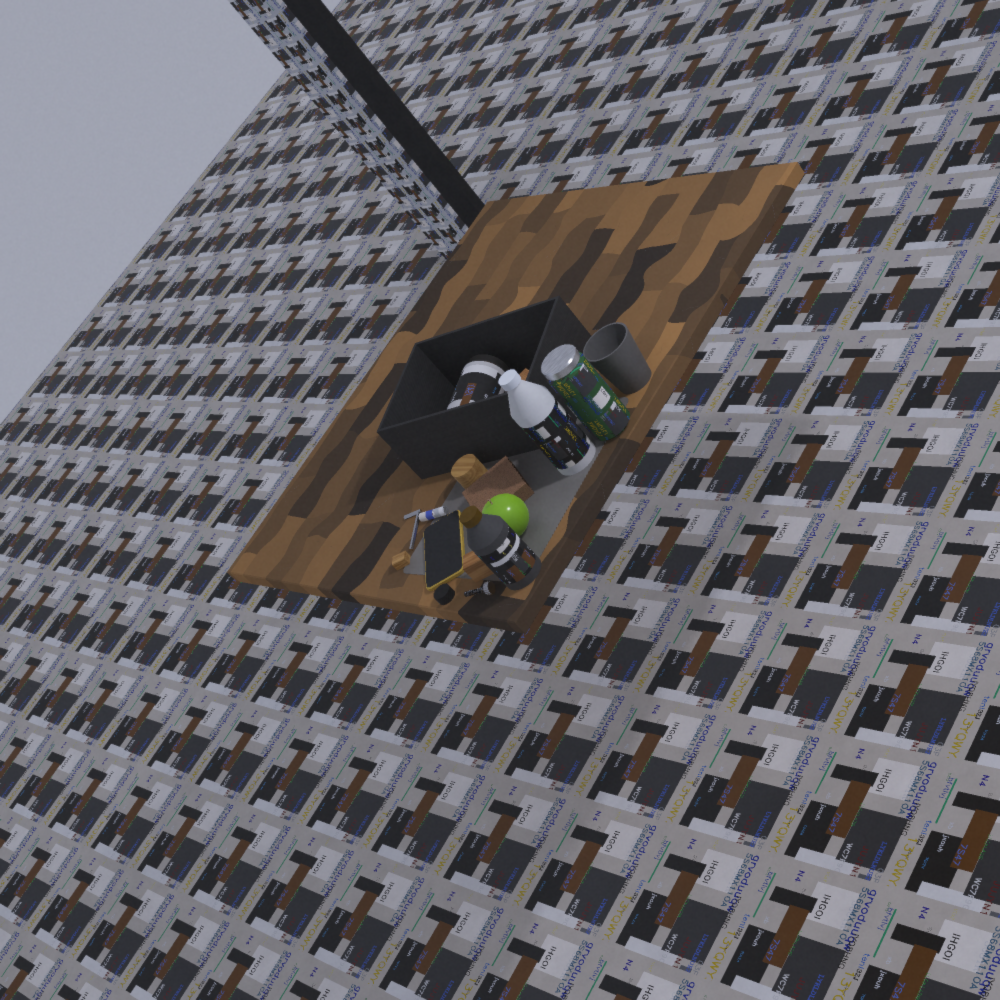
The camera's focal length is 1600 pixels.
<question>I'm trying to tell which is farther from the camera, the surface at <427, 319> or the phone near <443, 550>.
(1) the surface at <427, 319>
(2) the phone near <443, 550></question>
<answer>1</answer>
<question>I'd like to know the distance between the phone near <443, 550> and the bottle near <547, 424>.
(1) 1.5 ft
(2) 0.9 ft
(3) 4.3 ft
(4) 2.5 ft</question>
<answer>2</answer>
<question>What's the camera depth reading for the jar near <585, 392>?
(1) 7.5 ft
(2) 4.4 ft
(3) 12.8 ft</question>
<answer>1</answer>
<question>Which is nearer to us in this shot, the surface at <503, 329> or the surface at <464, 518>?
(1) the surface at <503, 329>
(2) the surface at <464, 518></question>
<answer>2</answer>
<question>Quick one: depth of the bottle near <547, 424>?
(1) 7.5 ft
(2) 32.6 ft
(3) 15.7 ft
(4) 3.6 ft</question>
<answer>1</answer>
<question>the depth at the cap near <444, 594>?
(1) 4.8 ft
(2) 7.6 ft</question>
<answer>2</answer>
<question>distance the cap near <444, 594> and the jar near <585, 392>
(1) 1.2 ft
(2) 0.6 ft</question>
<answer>1</answer>
